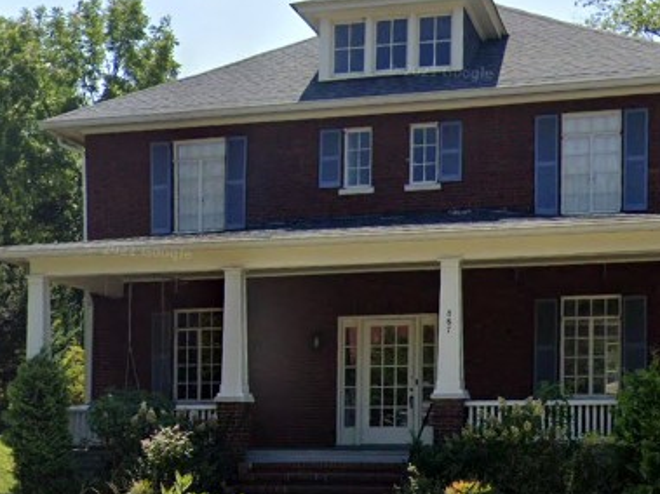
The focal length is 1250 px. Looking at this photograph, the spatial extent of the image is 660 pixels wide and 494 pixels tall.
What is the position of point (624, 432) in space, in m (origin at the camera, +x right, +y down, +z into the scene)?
(3.53, 2.23, 14.73)

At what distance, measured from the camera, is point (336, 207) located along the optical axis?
20027 mm

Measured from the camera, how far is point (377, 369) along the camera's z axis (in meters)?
19.8

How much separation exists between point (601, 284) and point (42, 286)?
8.38m

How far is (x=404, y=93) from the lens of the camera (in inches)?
779

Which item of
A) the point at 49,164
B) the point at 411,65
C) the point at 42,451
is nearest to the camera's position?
the point at 42,451

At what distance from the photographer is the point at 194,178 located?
21.0 m

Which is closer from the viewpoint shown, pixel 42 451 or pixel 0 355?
pixel 42 451

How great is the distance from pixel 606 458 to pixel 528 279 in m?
4.41

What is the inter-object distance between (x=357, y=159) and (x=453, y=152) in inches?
65.8

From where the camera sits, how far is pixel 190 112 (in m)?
20.6

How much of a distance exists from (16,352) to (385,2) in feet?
32.6

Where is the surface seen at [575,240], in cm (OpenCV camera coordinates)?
(321, -8, 1617)

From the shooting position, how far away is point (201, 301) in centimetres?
2065

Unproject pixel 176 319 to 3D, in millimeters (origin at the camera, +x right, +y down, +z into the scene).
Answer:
(-2536, 1203, 20857)

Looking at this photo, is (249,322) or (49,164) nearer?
(249,322)

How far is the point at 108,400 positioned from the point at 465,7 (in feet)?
27.8

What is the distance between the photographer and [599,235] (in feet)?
52.6

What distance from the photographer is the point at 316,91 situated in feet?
68.1

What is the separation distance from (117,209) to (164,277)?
1.89 meters

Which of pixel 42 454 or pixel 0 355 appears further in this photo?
pixel 0 355

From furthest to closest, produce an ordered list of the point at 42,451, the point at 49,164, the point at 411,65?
the point at 49,164 → the point at 411,65 → the point at 42,451

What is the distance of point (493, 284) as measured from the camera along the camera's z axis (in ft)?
62.4
